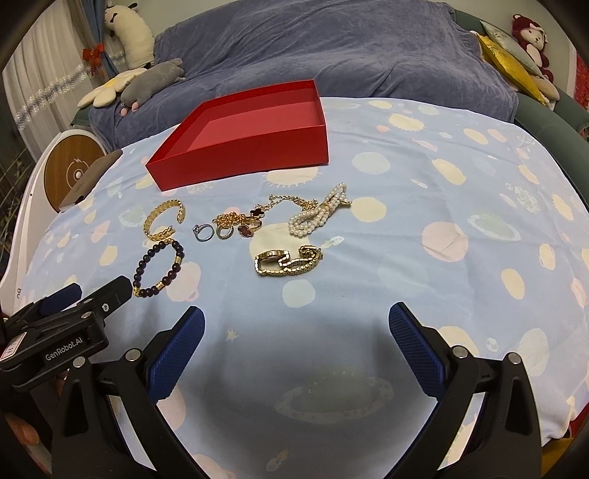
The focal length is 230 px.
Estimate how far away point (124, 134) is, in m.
0.862
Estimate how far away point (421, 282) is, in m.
0.153
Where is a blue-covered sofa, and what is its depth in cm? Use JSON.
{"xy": [331, 55], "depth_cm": 75.5}
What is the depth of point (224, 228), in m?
0.218
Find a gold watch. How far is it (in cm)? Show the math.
Pixel: (289, 262)
Edge pixels: (255, 266), (322, 257)
Apparent size = √((322 - 255)² + (266 - 257)²) = 68 px
True size ≈ 5.4 cm
Distance from the camera = focal length × true size / apparent size = 230 × 5.4 / 68 = 18.3 cm
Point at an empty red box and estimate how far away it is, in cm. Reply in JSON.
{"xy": [254, 147], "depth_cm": 23.7}
